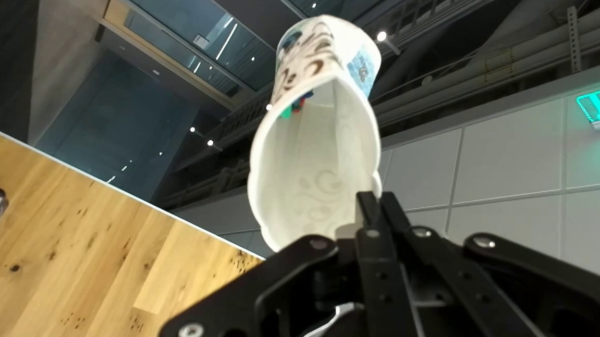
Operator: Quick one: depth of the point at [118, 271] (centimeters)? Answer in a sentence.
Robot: In this image, the depth of the point at [118, 271] is roughly 149.9 centimeters.
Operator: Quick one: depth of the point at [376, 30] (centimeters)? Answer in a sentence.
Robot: In this image, the depth of the point at [376, 30] is roughly 336.4 centimeters.
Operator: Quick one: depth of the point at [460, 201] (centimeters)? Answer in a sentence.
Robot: In this image, the depth of the point at [460, 201] is roughly 184.7 centimeters.
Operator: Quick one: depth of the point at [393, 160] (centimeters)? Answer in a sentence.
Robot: In this image, the depth of the point at [393, 160] is roughly 244.2 centimeters.
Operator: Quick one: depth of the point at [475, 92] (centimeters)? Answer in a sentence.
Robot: In this image, the depth of the point at [475, 92] is roughly 226.3 centimeters.
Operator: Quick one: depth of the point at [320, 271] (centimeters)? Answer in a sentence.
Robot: In this image, the depth of the point at [320, 271] is roughly 11.4 centimeters.
